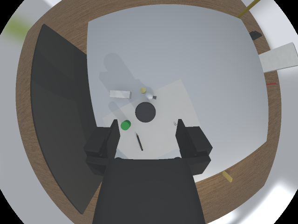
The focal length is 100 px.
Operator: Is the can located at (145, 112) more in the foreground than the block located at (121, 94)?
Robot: yes
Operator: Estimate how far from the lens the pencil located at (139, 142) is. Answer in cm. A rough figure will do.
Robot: about 48 cm
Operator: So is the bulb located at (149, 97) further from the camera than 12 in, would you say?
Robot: yes
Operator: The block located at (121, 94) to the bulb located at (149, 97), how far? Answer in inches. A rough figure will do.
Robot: about 5 in
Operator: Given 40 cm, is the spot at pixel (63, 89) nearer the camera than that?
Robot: no
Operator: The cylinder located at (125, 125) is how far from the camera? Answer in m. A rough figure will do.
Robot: about 0.44 m
